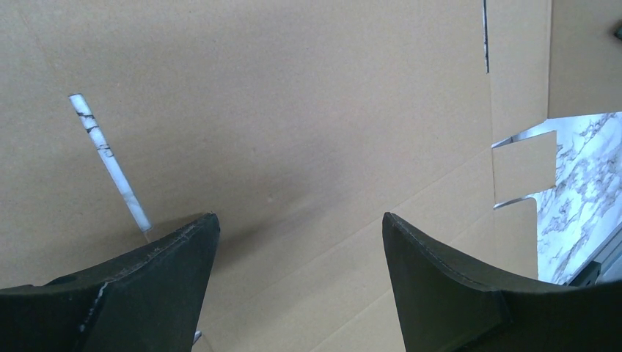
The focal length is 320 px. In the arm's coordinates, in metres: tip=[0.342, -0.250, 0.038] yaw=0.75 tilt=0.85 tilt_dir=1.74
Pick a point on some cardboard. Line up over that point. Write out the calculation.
Cardboard: pixel (293, 110)
Where the gripper would land: (276, 207)
Offset right in the image ≈ 0.010 m
Offset up in the image ≈ 0.051 m
Image right, in the arm's axes = (cos(yaw), sin(yaw)) = (cos(0.75), sin(0.75)) = (0.732, 0.682)
Image up, in the arm's axes = (-sin(yaw), cos(yaw)) = (-0.682, 0.732)
Move = offset right * image right + offset up * image up = 0.010 * (0.732, 0.682) + 0.051 * (-0.682, 0.732) = (-0.027, 0.044) m
New position = tip + move = (0.342, -0.250) + (-0.027, 0.044) = (0.315, -0.206) m
Length of the move = sqrt((-0.027)^2 + 0.044^2) = 0.052 m
Lined up to begin with (within 0.02 m)? 0.052 >= 0.02, so no
